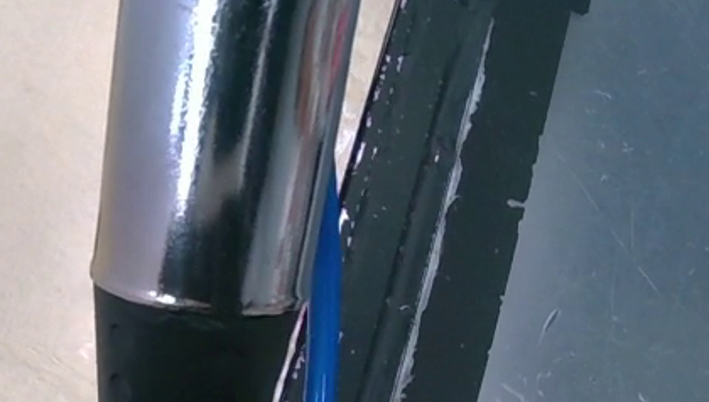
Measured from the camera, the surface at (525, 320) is 464mm away.
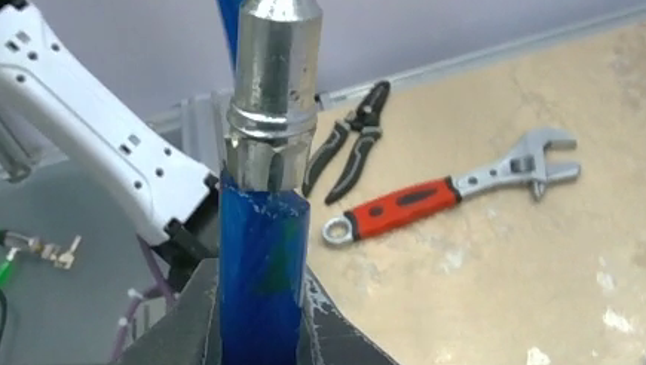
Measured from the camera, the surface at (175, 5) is 688mm away.
